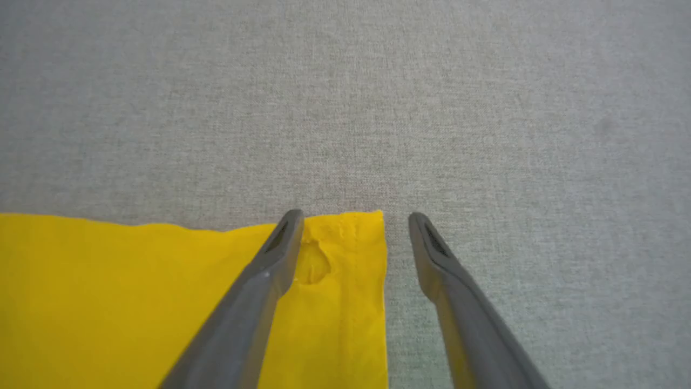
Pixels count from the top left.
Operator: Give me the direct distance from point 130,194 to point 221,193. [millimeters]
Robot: Close to 41 millimeters.
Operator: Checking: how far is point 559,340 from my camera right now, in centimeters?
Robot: It's about 10.7 centimeters away.
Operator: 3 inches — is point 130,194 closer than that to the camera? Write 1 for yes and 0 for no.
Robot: 0
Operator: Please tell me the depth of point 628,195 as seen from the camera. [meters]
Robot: The camera is 0.127 meters from point 628,195.
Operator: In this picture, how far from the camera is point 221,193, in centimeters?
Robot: 11.8 centimeters.
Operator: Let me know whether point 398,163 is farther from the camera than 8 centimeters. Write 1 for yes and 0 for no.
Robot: 1
